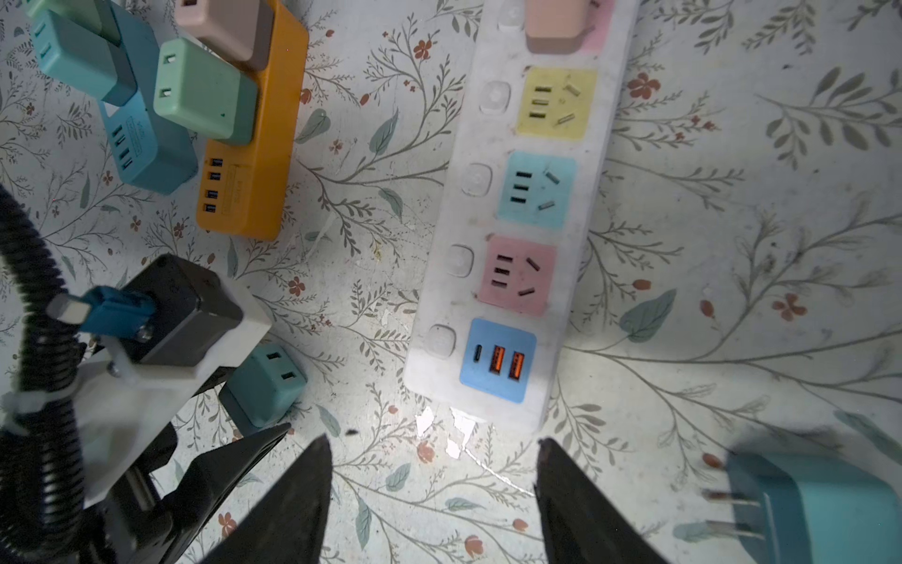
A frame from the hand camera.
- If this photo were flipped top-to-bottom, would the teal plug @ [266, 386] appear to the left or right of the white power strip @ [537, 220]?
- left
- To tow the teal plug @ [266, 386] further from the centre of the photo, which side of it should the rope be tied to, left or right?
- left
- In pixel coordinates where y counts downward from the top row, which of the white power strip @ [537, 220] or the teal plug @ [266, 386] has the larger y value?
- the teal plug
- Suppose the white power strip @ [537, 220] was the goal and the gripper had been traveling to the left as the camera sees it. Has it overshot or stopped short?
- overshot
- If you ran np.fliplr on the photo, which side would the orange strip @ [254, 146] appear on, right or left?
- right
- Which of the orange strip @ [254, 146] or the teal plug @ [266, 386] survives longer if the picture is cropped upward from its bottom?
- the orange strip
